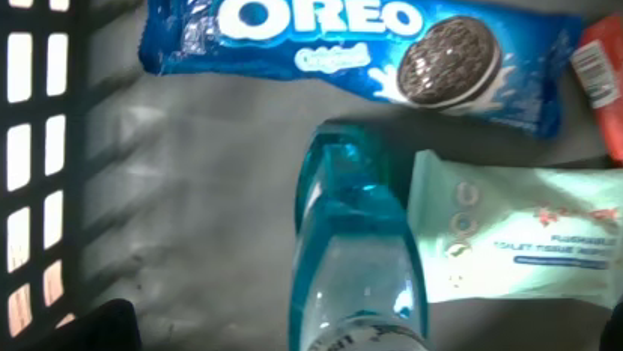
**Scanning this photo from bottom to top, which do you reach first, the pale green plastic packet at <525, 231> or the red snack packet at <602, 59>?**
the pale green plastic packet

**If objects in the photo were listed from top to bottom, which of the pale green plastic packet at <525, 231> or the red snack packet at <602, 59> would come earlier?**
the red snack packet

**For someone facing the lens head-on, which arm, left or right, would have to reach across their body to touch the pale green plastic packet at <525, 231>?**
right

**Within the frame, could more equal-width items be lined up side by side to the left of the pale green plastic packet at <525, 231> than to its right?**
yes

**Would the grey basket at <88, 186> have to move rightward in the picture to reach its centre?**
yes

**Suppose the right side of the image were blacked out. Would the part of the grey basket at <88, 186> be hidden?**
no

